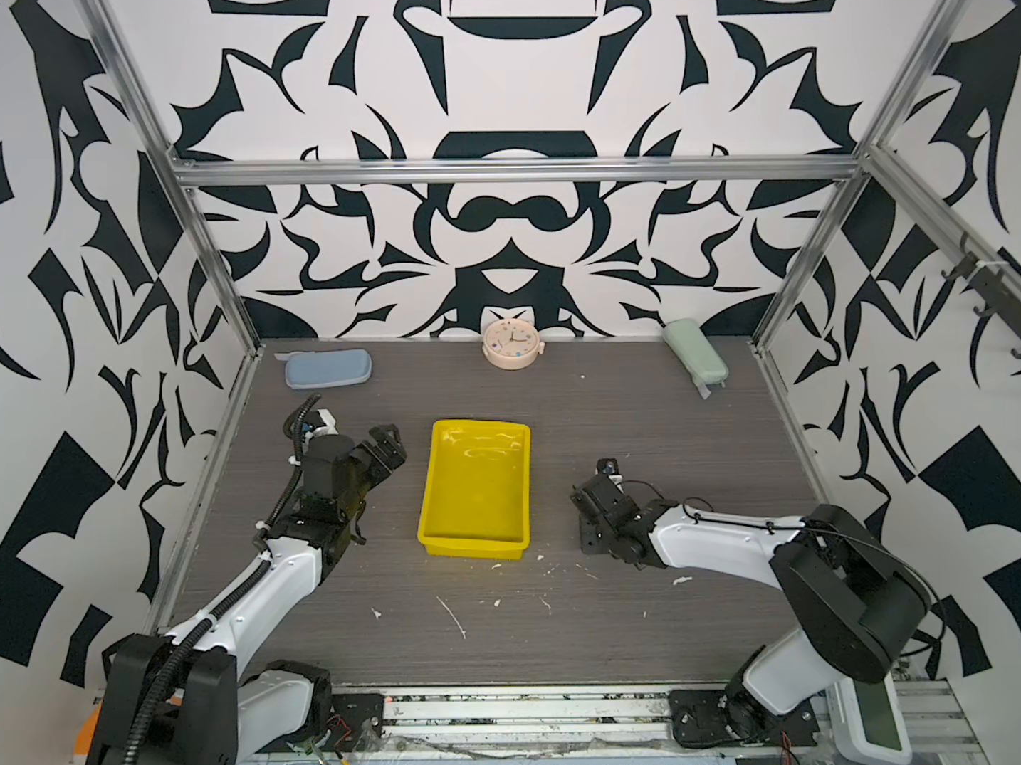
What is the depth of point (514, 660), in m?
0.81
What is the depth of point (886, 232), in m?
0.89
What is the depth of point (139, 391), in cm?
88.2
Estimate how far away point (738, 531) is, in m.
0.56
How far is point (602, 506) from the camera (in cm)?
73.1
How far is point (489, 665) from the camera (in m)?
0.81
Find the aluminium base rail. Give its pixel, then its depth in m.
(618, 724), 0.763 m
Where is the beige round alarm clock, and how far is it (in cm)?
(510, 344), 119.9 cm
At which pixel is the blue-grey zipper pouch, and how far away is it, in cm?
(302, 369), 115.2 cm
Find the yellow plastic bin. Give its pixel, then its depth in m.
(474, 496), 0.978 m
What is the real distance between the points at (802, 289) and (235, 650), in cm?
119.5
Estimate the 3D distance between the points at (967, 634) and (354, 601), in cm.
88.6
